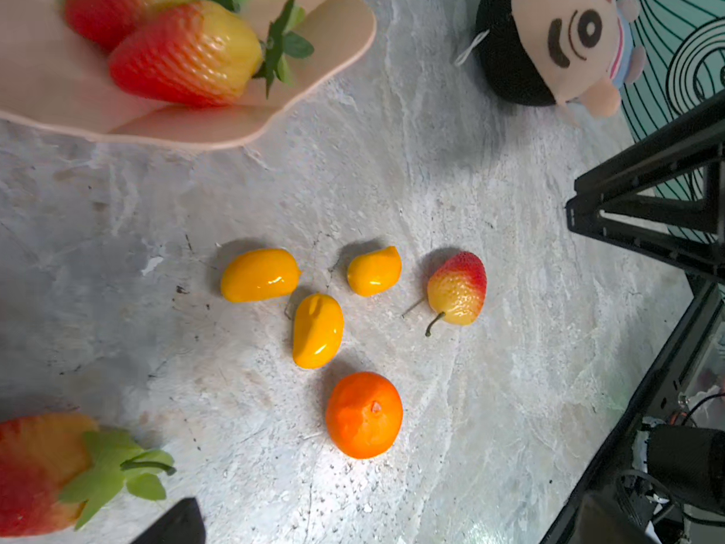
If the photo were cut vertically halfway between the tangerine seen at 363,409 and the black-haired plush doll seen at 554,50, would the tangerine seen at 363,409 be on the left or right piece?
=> left
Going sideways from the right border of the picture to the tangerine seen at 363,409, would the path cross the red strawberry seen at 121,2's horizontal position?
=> no
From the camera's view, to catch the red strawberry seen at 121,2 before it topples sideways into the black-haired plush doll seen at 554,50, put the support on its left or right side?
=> right
